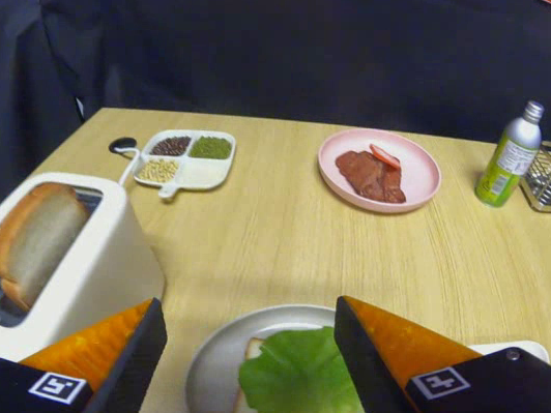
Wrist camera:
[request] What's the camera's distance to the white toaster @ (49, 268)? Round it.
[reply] Its depth is about 19 cm.
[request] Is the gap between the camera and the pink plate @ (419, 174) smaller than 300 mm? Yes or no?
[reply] No
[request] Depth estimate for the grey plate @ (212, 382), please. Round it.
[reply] That's 27 cm.
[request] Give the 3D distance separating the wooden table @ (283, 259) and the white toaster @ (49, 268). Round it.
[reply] My estimate is 27 cm.
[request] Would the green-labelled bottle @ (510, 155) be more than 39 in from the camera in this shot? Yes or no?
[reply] No
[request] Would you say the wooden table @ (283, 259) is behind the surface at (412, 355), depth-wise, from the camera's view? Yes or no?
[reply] Yes
